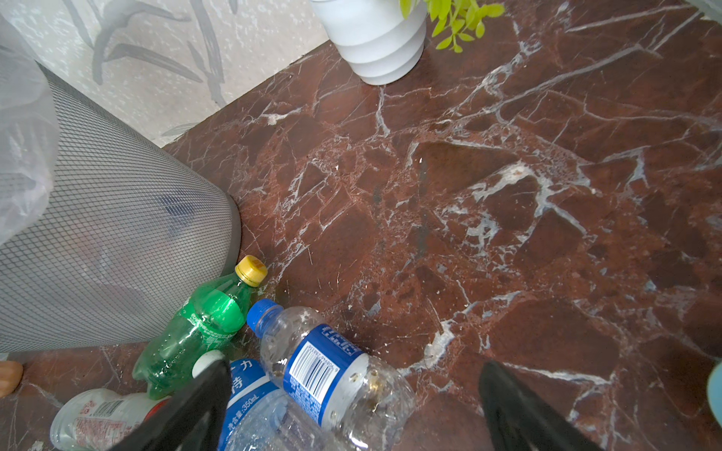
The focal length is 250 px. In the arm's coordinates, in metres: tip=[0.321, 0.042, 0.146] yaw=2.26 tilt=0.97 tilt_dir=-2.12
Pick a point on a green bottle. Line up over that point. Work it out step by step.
Green bottle: pixel (199, 324)
Where the gripper would land: (420, 359)
Error right in the picture ≈ -0.197 m
Error up in the picture ≈ 0.030 m
Picture right, in the arm's axes = (cos(yaw), sin(yaw)) = (cos(2.26), sin(2.26)) = (-0.636, 0.772)
Picture up, in the arm's axes = (-sin(yaw), cos(yaw)) = (-0.772, -0.636)
Move = error right * picture right + error up * picture up = -0.197 * (-0.636, 0.772) + 0.030 * (-0.772, -0.636) = (0.102, -0.171) m
New position = tip + move = (0.321, 0.042) + (0.102, -0.171) = (0.423, -0.129) m
Length of the move = sqrt(0.102^2 + (-0.171)^2) = 0.199 m
Already lined up (within 0.02 m)? 0.199 >= 0.02, so no
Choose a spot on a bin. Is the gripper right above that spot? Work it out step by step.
Bin: pixel (117, 234)
Where the gripper would land: (420, 359)
Error right in the picture ≈ -0.230 m
Error up in the picture ≈ 0.098 m
Picture right, in the arm's axes = (cos(yaw), sin(yaw)) = (cos(2.26), sin(2.26)) = (-0.636, 0.772)
Picture up, in the arm's axes = (-sin(yaw), cos(yaw)) = (-0.772, -0.636)
Move = error right * picture right + error up * picture up = -0.230 * (-0.636, 0.772) + 0.098 * (-0.772, -0.636) = (0.071, -0.240) m
New position = tip + move = (0.321, 0.042) + (0.071, -0.240) = (0.392, -0.198) m
Length of the move = sqrt(0.071^2 + (-0.240)^2) = 0.250 m
Lined up (within 0.02 m)? 0.250 >= 0.02, so no
